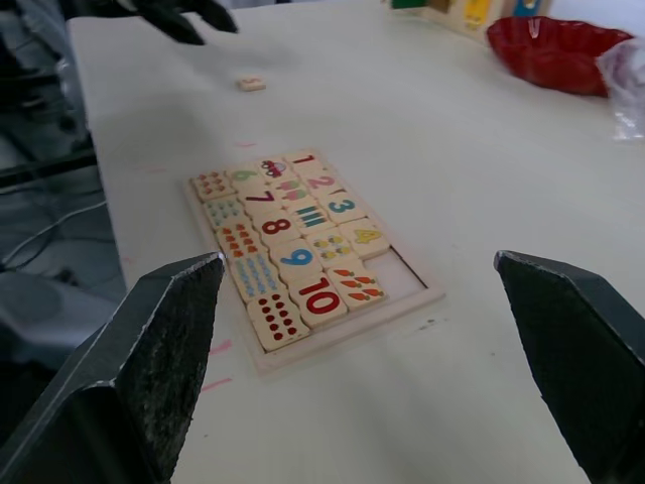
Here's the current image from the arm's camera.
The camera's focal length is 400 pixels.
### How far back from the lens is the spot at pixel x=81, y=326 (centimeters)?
42.0 cm

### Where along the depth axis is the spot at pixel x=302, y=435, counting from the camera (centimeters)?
19.3 cm

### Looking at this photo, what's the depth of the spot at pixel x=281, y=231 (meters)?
0.296 m

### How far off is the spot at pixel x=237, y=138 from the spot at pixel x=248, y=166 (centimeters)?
5.9 cm

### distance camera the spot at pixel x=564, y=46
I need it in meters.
0.600 m

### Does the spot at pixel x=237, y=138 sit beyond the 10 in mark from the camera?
Yes

